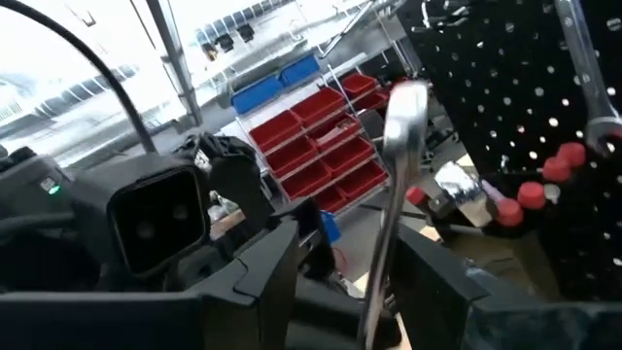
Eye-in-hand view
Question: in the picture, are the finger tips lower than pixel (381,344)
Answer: no

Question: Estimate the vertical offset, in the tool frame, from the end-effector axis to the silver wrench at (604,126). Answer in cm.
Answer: 2.1 up

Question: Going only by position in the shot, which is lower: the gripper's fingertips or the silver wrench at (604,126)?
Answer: the gripper's fingertips

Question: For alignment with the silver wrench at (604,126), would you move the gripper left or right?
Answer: right

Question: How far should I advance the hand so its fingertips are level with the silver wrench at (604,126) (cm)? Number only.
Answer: 7.5

